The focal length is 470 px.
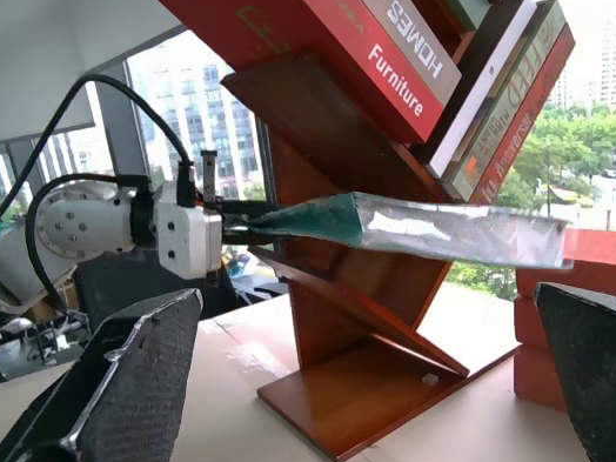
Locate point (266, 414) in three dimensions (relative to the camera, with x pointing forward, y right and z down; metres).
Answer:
(0.493, -0.045, 0.198)

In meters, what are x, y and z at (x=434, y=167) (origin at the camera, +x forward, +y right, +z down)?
(0.329, 0.090, -0.045)

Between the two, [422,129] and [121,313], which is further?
[422,129]

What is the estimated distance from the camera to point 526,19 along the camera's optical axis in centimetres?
33.4

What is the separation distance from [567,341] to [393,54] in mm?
232

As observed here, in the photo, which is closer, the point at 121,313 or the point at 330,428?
the point at 121,313

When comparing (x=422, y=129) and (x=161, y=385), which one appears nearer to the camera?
(x=161, y=385)

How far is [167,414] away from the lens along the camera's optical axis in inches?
3.20

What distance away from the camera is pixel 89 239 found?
0.356 meters

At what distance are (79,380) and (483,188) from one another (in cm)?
33.4

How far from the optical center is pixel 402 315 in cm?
47.5

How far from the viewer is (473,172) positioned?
0.339 m

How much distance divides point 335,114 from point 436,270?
0.208 m

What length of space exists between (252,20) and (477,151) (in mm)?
179

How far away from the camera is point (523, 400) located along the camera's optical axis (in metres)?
0.451

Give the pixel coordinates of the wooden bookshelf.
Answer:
[353, 322]

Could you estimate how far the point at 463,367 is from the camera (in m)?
0.497

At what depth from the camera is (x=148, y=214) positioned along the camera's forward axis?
35.0cm
